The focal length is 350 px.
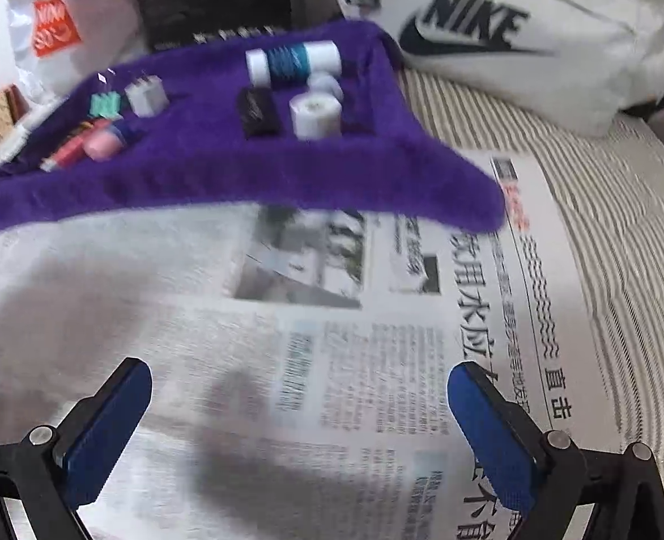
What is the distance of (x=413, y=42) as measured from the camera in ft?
0.874

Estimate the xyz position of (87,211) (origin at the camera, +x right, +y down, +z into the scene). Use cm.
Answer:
(-16.7, -4.0, 19.4)

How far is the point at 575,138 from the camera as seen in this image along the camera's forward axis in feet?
0.796

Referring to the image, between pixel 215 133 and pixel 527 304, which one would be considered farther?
pixel 215 133

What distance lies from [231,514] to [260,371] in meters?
0.059

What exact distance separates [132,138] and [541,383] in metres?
0.321

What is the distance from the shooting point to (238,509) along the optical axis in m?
0.099

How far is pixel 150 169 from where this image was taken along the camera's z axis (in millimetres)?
169

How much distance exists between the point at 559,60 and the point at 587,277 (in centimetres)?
18.6

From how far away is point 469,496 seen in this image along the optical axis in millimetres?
101

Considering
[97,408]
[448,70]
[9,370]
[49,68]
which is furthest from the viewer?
[49,68]

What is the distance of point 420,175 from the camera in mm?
166

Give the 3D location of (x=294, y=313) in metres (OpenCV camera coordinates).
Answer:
(-0.016, 0.019, 0.152)

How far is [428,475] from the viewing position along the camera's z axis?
0.106 m

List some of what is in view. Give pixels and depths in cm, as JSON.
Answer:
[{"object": "purple cloth", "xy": [209, 171], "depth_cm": 17.1}, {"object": "white capped bottle", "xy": [315, 114], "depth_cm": 18.7}, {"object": "white charger plug", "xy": [147, 97], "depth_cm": 25.1}, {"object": "white Nike bag", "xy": [509, 18], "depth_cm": 20.3}]

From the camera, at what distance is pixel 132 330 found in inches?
5.74

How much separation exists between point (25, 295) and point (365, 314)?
20.6 centimetres

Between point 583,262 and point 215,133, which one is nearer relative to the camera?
point 583,262
